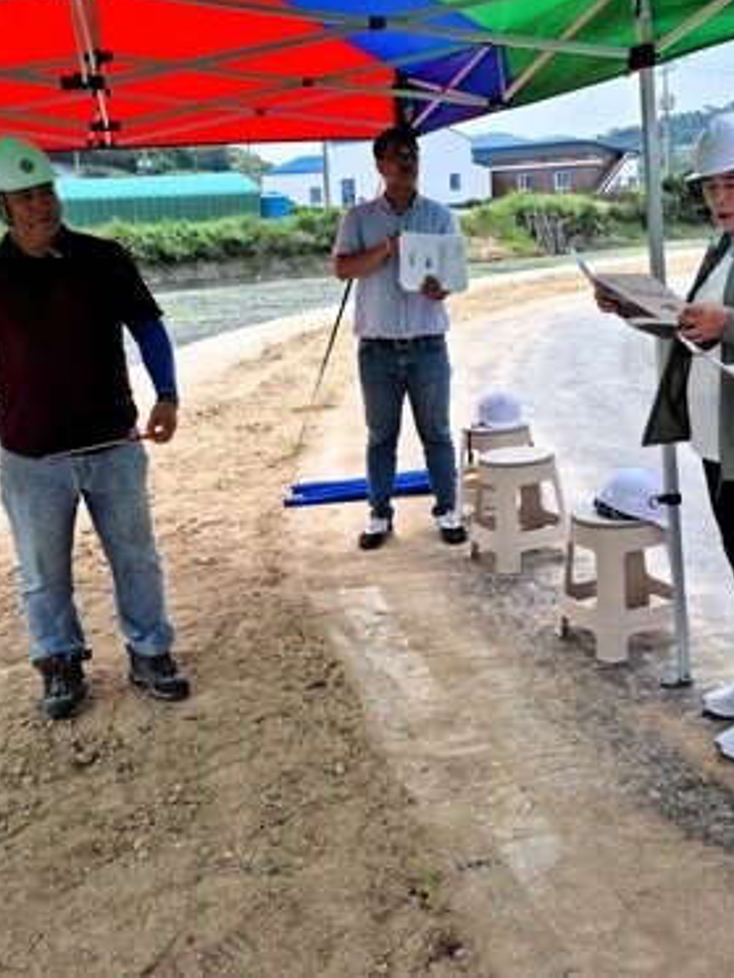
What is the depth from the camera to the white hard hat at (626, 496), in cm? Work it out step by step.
Edges: (593, 505), (665, 505)
Actual size parallel to the image plane ≈ 25.9 cm
Size in pixels = 665 − 593 = 72 px
Focal length ≈ 1060 px
Distance from the camera = focal length × actual size / size in pixels = 1060 × 25.9 / 72 = 381.3 cm
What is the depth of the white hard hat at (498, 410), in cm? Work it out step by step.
Edges: (473, 416), (524, 416)
Actual size parallel to the image plane ≈ 27.0 cm
Size in pixels = 524 − 473 = 51 px
Distance from the camera = focal length × actual size / size in pixels = 1060 × 27.0 / 51 = 561.2 cm
